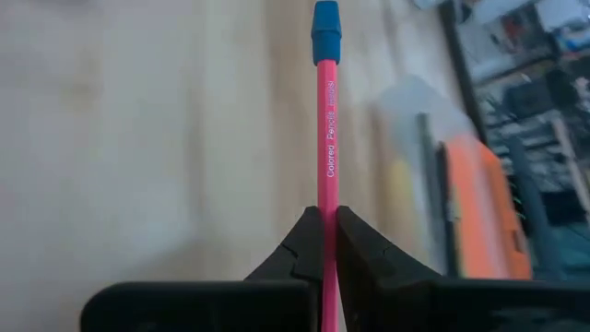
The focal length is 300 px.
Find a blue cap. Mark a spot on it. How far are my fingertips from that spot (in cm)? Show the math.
Where the fingertips would meet: at (324, 219), depth ≈ 10.9 cm
Blue cap: at (326, 18), depth ≈ 10.6 cm
Ahead = object depth - fingertip depth = 10.6 - 10.9 = -0.3 cm
Right of the fingertips ≈ 0.1 cm
Down from the fingertips ≈ -7.2 cm
Distance = sqrt(ahead^2 + right^2 + down^2) = sqrt((-0.3)^2 + 0.1^2 + (-7.2)^2) = 7.2 cm
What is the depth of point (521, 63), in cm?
291.2
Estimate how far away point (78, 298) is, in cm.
9.6
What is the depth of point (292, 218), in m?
0.17
